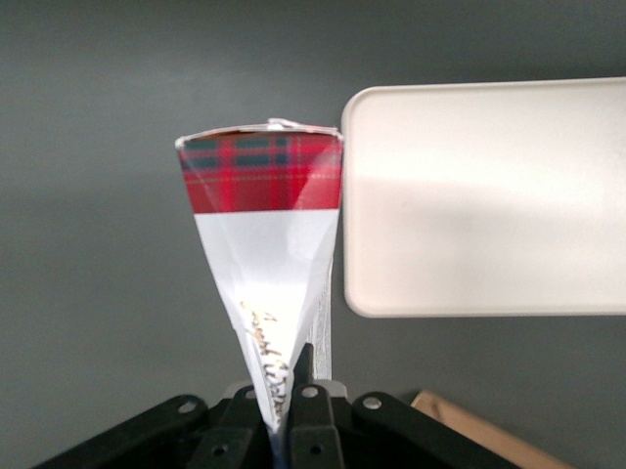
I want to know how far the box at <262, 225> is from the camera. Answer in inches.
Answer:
4.3 inches
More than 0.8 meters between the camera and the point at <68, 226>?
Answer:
No
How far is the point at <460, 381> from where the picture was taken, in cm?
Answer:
49.7 centimeters
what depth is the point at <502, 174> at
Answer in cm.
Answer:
43.3 centimeters
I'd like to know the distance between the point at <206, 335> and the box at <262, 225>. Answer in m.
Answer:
0.432 meters
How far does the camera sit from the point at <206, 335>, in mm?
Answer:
501 millimeters
